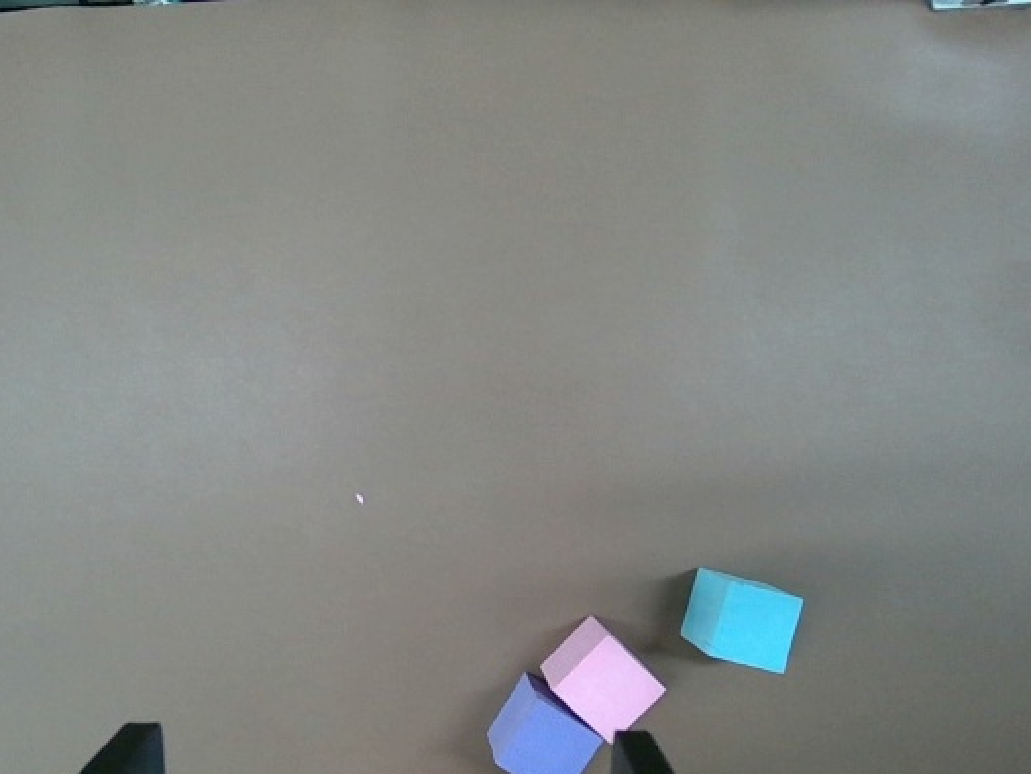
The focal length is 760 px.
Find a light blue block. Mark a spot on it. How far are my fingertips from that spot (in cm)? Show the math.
Where the fingertips would meet: pixel (388, 767), depth ≈ 16.4 cm
Light blue block: pixel (741, 619), depth ≈ 56.5 cm
Forward = object depth − fingertip depth = 56.5 − 16.4 = 40.1 cm
Right of the fingertips ≈ 23.7 cm
Down from the fingertips ≈ 4.2 cm
Straight-line distance = √(forward² + right² + down²) = √(40.1² + 23.7² + 4.2²) = 46.8 cm
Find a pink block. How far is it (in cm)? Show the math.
Position in the image: (597, 678)
Opposite edges: (562, 643), (637, 718)
Span in pixels = √((637 − 562)² + (718 − 643)²) = 106 px
Actual span ≈ 7.9 cm
Distance from the camera = focal length × actual span ÷ span in pixels = 760 × 7.9 ÷ 106 = 56.6 cm
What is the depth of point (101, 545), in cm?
61.5
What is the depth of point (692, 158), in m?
0.602
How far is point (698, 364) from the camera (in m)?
0.614
